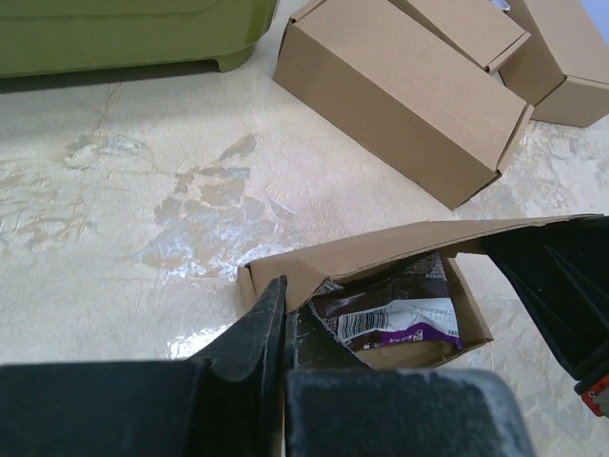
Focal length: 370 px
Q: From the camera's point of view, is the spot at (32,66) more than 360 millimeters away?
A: no
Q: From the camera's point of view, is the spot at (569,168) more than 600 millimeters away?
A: no
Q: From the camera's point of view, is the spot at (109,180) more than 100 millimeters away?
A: yes
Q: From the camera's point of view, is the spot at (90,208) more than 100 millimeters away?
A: yes
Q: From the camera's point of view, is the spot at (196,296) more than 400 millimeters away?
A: no
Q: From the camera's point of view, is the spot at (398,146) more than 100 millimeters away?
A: yes
